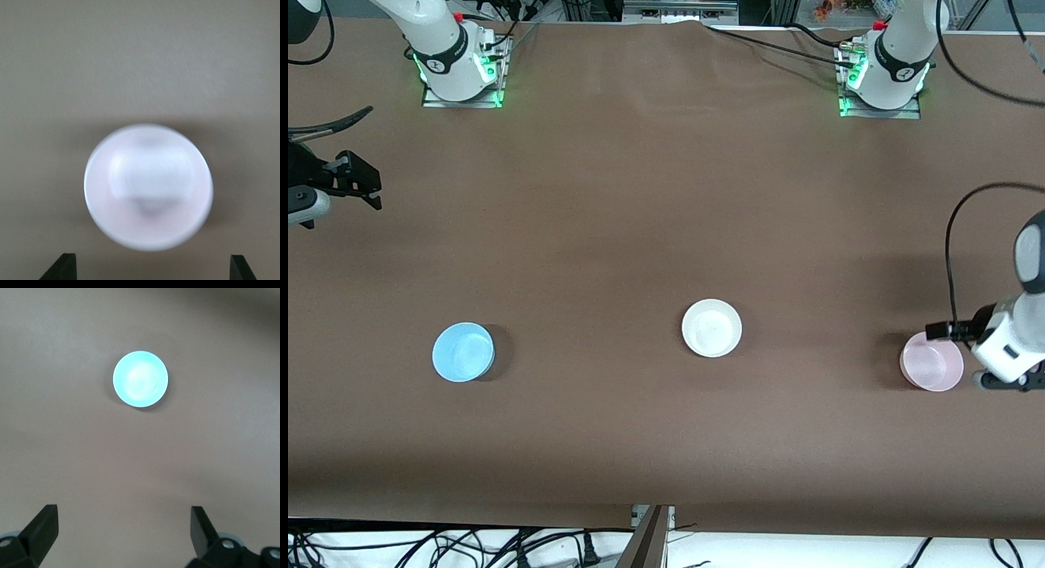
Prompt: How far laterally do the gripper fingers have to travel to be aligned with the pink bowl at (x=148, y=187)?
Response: 1.3 centimetres to the left

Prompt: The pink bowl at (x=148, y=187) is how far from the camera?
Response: roughly 28.1 centimetres

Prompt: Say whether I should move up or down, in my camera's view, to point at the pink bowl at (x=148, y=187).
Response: up

